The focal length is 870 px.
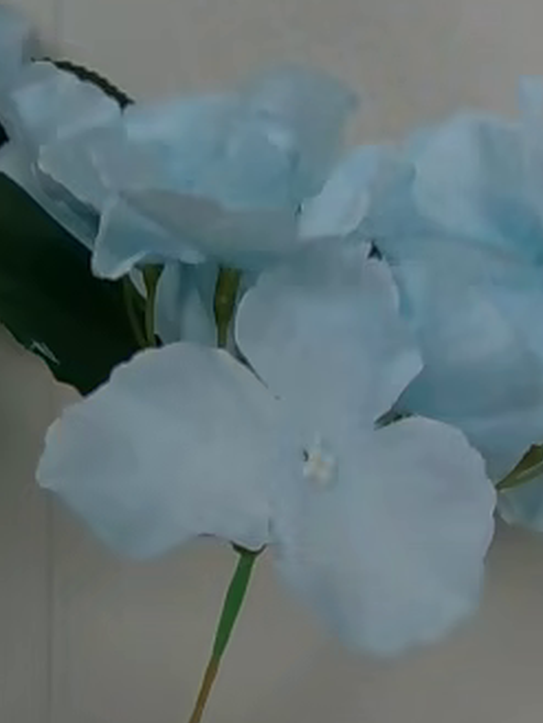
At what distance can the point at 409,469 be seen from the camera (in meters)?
0.11

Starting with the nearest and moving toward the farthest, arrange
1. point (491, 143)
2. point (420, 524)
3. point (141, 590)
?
point (420, 524)
point (491, 143)
point (141, 590)

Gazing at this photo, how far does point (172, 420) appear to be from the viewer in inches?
4.73

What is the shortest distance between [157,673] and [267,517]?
19.7cm

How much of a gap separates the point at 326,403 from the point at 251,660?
17.9 centimetres

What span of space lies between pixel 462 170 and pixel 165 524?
0.09m

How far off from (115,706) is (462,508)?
0.23 metres

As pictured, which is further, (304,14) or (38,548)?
(38,548)

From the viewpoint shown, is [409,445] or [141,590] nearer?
[409,445]

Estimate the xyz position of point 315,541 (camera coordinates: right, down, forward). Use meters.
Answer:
(0.006, 0.024, 0.112)

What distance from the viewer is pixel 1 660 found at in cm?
31.4

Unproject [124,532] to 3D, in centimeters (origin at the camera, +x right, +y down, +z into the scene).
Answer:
(-1.9, 2.3, 11.3)

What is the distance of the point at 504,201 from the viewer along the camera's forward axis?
0.16m

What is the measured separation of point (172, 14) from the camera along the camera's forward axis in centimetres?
26.4

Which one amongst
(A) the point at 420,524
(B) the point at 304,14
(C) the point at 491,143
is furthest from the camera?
(B) the point at 304,14

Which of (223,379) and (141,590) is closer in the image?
(223,379)

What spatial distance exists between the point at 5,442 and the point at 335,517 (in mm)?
215

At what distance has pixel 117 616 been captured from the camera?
0.29 meters

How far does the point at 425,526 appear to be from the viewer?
11.1 centimetres

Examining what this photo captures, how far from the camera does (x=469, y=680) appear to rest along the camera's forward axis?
0.25 meters

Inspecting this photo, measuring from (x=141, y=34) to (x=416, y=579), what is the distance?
0.691 feet

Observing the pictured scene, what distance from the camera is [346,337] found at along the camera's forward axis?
0.401 feet

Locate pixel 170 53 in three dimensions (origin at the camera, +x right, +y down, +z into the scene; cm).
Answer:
(-3.0, -9.1, 26.5)
